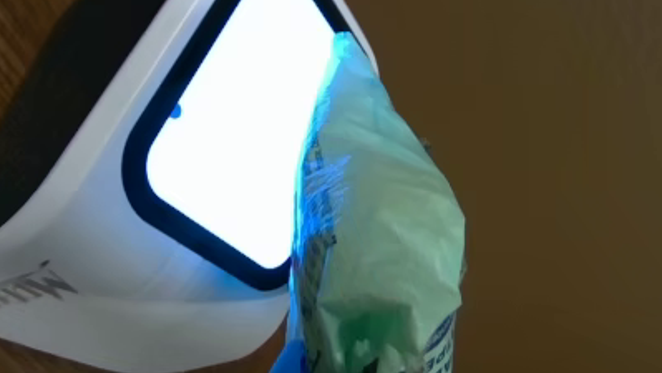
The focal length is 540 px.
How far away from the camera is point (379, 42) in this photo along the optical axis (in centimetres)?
28.8

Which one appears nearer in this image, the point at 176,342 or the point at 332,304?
the point at 332,304

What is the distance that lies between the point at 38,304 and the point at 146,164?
0.043 metres

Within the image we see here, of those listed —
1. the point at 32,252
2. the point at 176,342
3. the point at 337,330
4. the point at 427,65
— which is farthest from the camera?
the point at 427,65

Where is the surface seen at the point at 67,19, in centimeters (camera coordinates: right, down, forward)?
(-8.9, -5.6, 17.9)

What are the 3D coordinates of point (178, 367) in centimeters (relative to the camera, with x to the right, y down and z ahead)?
(-4.8, 5.7, 17.1)

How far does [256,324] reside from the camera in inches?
6.40

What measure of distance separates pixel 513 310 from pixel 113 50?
1.160 feet

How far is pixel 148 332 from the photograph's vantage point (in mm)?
143

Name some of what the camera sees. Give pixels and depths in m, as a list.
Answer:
- green packet [377,237]: 0.088 m
- lit scanner [203,163]: 0.135 m

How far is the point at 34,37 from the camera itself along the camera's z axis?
0.173m

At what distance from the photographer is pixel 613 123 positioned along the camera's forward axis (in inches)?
10.73

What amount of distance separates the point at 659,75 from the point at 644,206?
85 millimetres

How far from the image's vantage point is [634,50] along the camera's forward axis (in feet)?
0.801

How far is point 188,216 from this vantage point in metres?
0.134

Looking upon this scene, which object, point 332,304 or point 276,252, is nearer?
point 332,304

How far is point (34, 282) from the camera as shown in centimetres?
11.9
